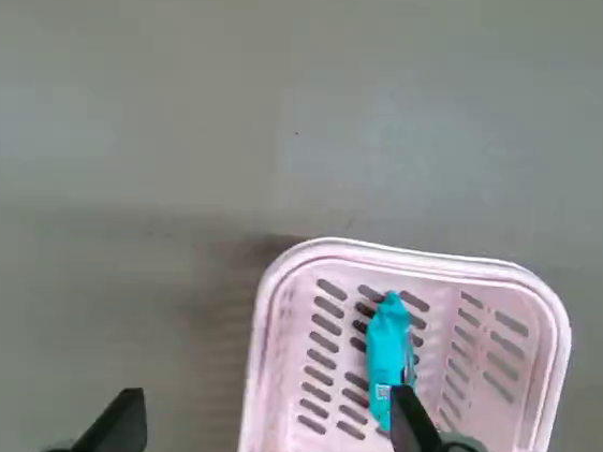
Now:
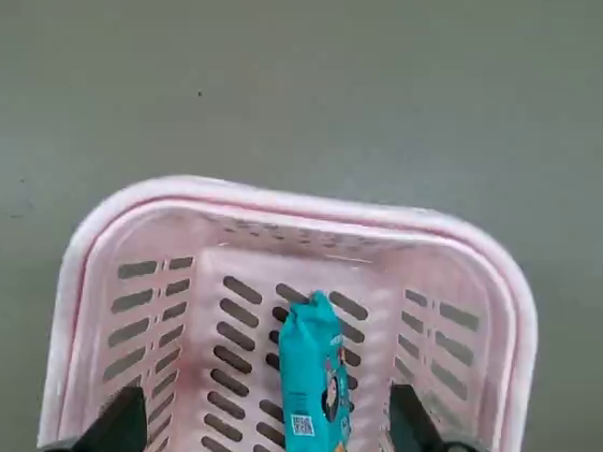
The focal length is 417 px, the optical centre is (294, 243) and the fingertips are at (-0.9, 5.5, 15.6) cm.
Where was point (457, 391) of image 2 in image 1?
[509, 375]
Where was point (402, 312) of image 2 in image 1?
[459, 309]
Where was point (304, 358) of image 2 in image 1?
[387, 344]
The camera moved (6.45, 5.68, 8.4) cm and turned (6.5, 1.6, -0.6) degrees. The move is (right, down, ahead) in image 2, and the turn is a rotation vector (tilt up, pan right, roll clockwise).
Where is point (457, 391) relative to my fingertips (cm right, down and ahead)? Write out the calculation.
Same point in image 1: (509, 375)
Lens distortion: small
With the camera's turn undone = (509, 375) rotated by (-6.5, -1.6, 0.6) degrees = (502, 429)
Shift in x = 502 − 457 = 45 px
Pixels from centre = 502 − 294 = 208 px
Depth = (focal length × move right − pixels from centre × move ahead) / shift = (417 × 6.45 − 208 × 8.4) / 45 = (2689.65 − 1747.2) / 45 = 942.45 / 45 = 20.9 cm
Right of the camera ≈ 8.3 cm
Down from the camera ≈ 7.5 cm
Offset = (right, down, depth) − fingertips = (8.3, 7.5, 20.9) − (-0.9, 5.5, 15.6) = (9.2, 2.0, 5.3) cm
Is that point where the fingertips would close? no
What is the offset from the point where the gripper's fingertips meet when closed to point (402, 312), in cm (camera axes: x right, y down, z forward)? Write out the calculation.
Same point in image 1: (459, 309)
Lens distortion: small
With the camera's turn undone = (459, 309) rotated by (-6.5, -1.6, 0.6) degrees = (449, 359)
Shift in x = 449 − 402 = 47 px
Pixels from centre = 449 − 294 = 155 px
Depth = (focal length × move right − pixels from centre × move ahead) / shift = (417 × 6.45 − 155 × 8.4) / 47 = (2689.65 − 1302) / 47 = 1387.65 / 47 = 29.5 cm
Right of the camera = (x − centre x) × depth / focal length = (402 − 294) × 29.5 / 417 = 7.6 cm
Down from the camera = (y − centre y) × depth / focal length = (312 − 243) × 29.5 / 417 = 4.9 cm
Offset = (right, down, depth) − fingertips = (7.6, 4.9, 29.5) − (-0.9, 5.5, 15.6) = (8.5, -0.6, 13.9) cm
Is that point where the fingertips would close? no
